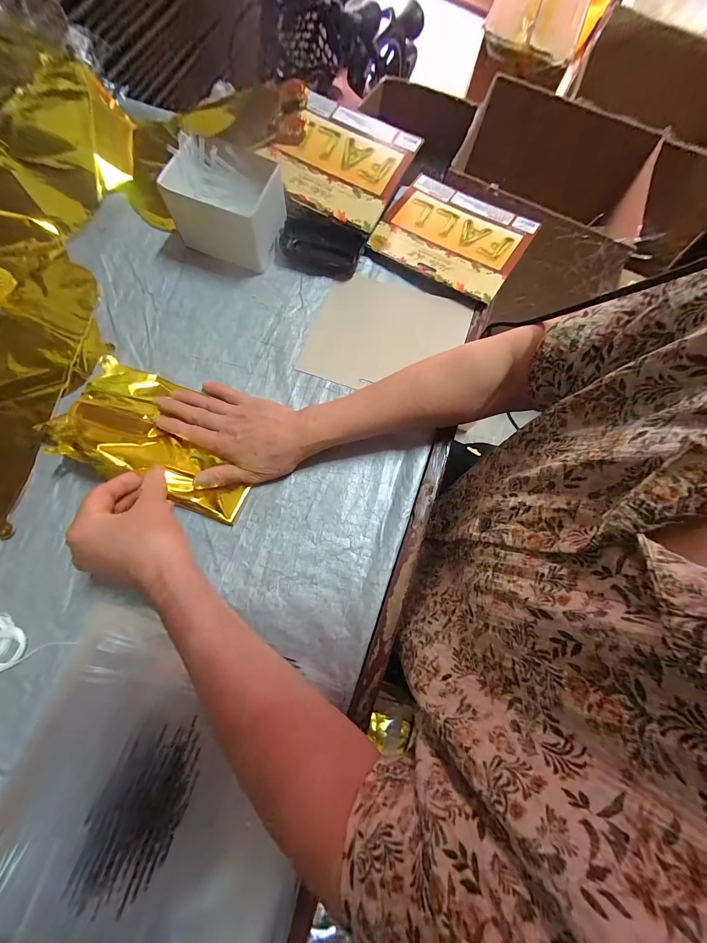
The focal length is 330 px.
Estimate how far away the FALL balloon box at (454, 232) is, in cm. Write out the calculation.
Edge pixels: (389, 207), (512, 267)
Actual size ≈ 18.9 cm
Size in pixels = √((512 - 389)² + (267 - 207)²) = 137 px
Distance from the camera = focal length × actual size / size in pixels = 330 × 18.9 / 137 = 45.5 cm
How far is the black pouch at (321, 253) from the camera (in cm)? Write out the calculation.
Edge pixels: (279, 238), (361, 256)
Actual size ≈ 11.2 cm
Size in pixels = √((361 - 279)² + (256 - 238)²) = 84 px
Distance from the camera = focal length × actual size / size in pixels = 330 × 11.2 / 84 = 44.0 cm
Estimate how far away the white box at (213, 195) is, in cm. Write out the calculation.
Edge pixels: (157, 177), (283, 226)
Actual size ≈ 17.0 cm
Size in pixels = √((283 - 157)² + (226 - 177)²) = 135 px
Distance from the camera = focal length × actual size / size in pixels = 330 × 17.0 / 135 = 41.6 cm
